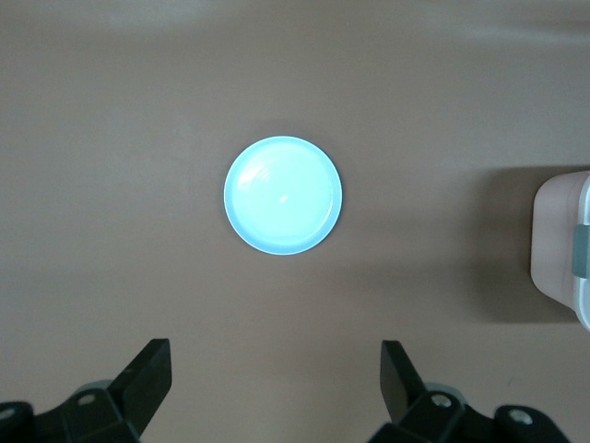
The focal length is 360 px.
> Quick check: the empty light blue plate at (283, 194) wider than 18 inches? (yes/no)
no
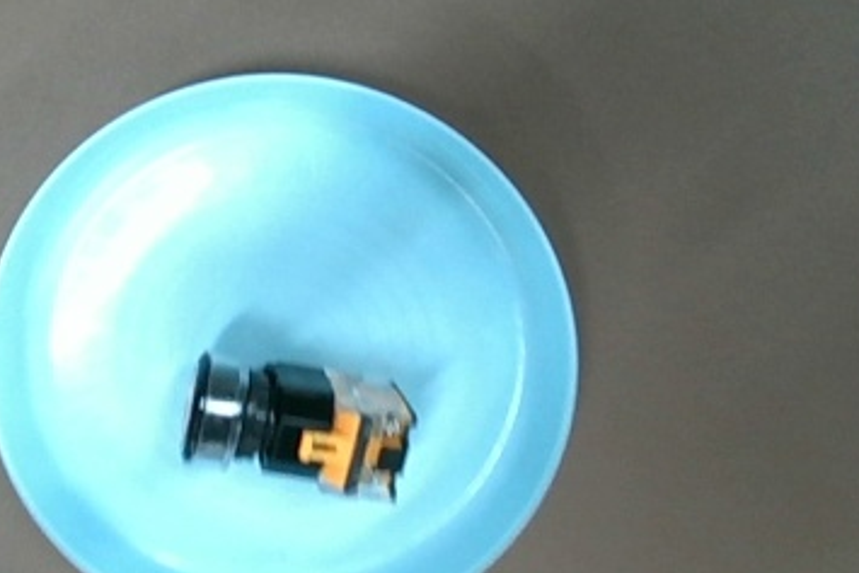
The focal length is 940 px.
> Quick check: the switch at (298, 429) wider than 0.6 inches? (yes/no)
yes
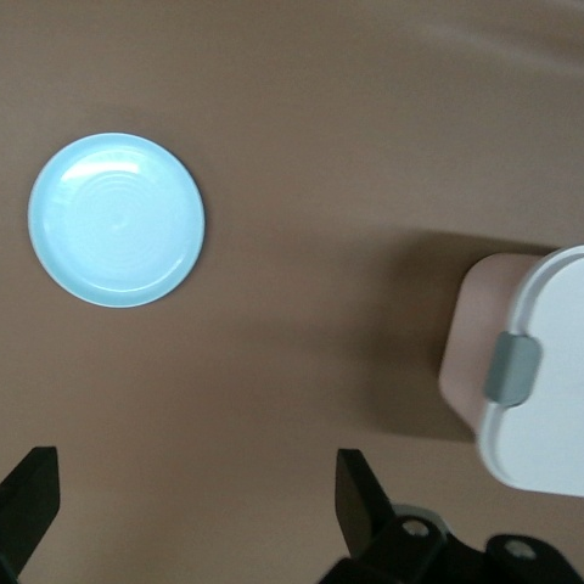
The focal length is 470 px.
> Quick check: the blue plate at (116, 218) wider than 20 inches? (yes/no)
no
